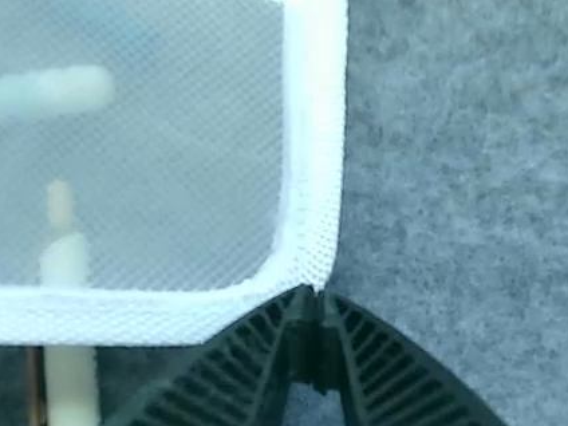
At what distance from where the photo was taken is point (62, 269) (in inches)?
5.34

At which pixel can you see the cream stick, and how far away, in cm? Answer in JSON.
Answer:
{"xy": [73, 398], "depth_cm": 13.8}

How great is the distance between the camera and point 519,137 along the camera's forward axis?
134 mm

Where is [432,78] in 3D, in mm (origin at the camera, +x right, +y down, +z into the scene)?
(35, -32, 140)

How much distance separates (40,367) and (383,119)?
97 millimetres

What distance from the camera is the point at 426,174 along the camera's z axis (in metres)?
0.14

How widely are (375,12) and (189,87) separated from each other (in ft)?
0.16

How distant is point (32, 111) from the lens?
14.1 cm

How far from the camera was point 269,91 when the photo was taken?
0.455 feet

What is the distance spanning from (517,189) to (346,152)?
0.04 metres

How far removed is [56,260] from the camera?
0.14 metres

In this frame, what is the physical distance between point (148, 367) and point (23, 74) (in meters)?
0.07

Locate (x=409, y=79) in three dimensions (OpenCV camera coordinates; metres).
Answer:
(0.030, -0.032, 0.141)

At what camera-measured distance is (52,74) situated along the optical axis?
142 millimetres

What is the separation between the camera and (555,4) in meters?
0.14
